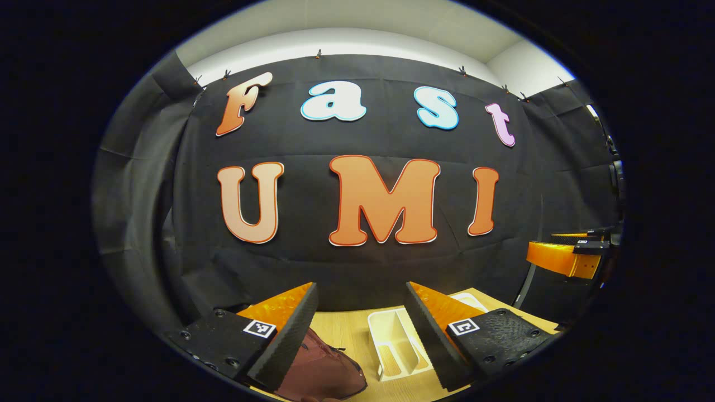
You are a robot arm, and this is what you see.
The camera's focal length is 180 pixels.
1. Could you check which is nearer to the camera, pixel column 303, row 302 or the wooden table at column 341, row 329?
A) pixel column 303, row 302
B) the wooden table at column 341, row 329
A)
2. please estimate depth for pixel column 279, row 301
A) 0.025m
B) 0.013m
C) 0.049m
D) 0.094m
D)
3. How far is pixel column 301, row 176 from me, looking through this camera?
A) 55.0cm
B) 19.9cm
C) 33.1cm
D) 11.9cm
A)
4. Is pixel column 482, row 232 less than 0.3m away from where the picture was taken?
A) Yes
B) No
B)
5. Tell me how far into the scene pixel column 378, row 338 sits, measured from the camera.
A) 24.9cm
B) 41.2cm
B)
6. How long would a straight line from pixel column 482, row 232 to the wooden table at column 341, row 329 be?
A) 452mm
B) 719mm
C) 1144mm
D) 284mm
B)
